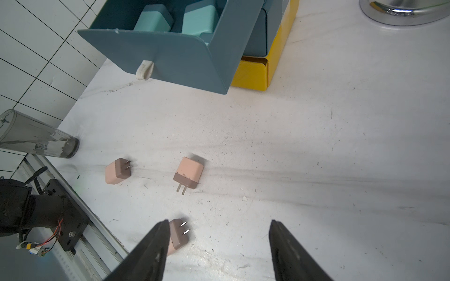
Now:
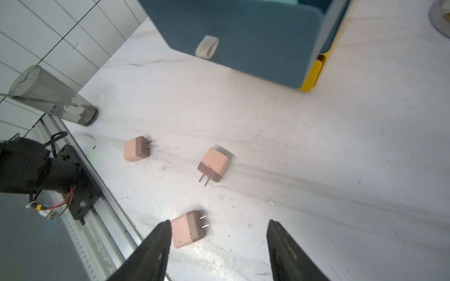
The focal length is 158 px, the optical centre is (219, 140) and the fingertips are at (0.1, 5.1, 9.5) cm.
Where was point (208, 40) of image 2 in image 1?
[144, 64]
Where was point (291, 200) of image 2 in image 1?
[261, 192]
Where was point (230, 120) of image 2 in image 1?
[200, 128]
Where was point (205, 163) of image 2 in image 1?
[180, 173]
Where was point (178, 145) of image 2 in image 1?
[156, 160]
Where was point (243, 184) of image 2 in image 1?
[218, 185]
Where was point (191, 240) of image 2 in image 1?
[174, 248]
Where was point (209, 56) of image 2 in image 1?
[146, 78]
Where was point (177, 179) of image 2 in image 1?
[158, 193]
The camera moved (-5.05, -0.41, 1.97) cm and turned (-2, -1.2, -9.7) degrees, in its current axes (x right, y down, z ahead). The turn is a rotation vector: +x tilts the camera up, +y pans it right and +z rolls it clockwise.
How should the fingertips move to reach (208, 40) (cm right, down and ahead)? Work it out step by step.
Match in image 1: (144, 64)
Lens distortion: small
Without the rotation = (144, 64) rotated by (2, 1.2, 9.7) degrees = (161, 46)
Shift in x = 161 − 208 = -47 px
Pixels from centre = 161 − 219 = -58 px
Depth = (focal length × move right − pixels from centre × move ahead) / shift = (158 × (-5.05) − (-58) × 1.97) / (-47) = (-797.9 − (-114.26)) / (-47) = -683.64 / (-47) = 14.5 cm
Right of the camera ≈ -1.0 cm
Down from the camera ≈ -8.6 cm
Offset = (right, down, depth) − fingertips = (-1.0, -8.6, 14.5) − (0.1, 5.1, 9.5) = (-1.1, -13.7, 5.0) cm
Between the fingers? no
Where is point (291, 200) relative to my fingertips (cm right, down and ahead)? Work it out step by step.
Match in image 1: (261, 192)
Lens distortion: small
Without the rotation = (261, 192) rotated by (2, 1.2, 9.7) degrees = (255, 193)
Shift in x = 255 − 291 = -36 px
Pixels from centre = 255 − 219 = 36 px
Depth = (focal length × move right − pixels from centre × move ahead) / shift = (158 × (-5.05) − 36 × 1.97) / (-36) = (-797.9 − 70.92) / (-36) = -868.82 / (-36) = 24.1 cm
Right of the camera ≈ 10.9 cm
Down from the camera ≈ 8.6 cm
Offset = (right, down, depth) − fingertips = (10.9, 8.6, 24.1) − (0.1, 5.1, 9.5) = (10.8, 3.5, 14.6) cm
Between the fingers? no
